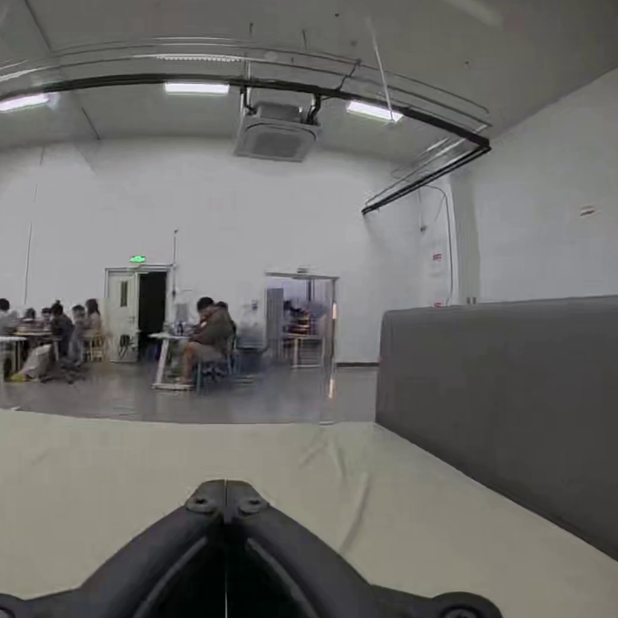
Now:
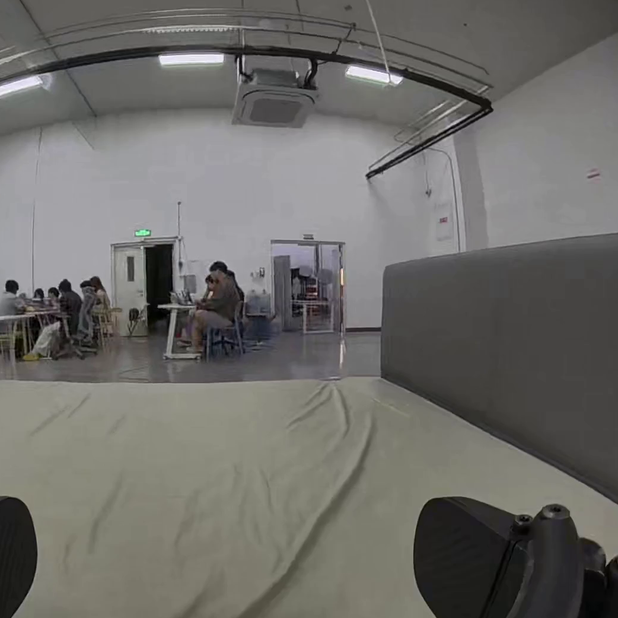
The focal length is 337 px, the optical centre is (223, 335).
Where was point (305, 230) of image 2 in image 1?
[300, 263]
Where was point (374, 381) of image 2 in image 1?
[369, 427]
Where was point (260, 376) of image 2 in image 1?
[250, 411]
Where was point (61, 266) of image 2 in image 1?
[55, 286]
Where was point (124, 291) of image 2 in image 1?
[116, 316]
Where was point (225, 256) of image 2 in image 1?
[217, 288]
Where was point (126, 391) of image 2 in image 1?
[118, 430]
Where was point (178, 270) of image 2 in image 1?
[171, 298]
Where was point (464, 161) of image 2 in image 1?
[459, 199]
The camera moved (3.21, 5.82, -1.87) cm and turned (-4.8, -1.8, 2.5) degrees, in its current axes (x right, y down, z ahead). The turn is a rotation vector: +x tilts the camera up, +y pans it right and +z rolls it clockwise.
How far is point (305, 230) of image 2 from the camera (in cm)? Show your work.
In image 1: (300, 263)
Lens distortion: small
Corrected for the turn = (300, 263) rotated by (4.8, 1.8, -2.5) degrees = (309, 229)
Shift in x = 309 - 305 = 4 px, too small to triangulate
Estimated depth ≈ 709.1 cm
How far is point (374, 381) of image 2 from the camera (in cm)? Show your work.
In image 1: (369, 427)
Lens distortion: too large to triangulate
Estimated depth ≈ 136.6 cm
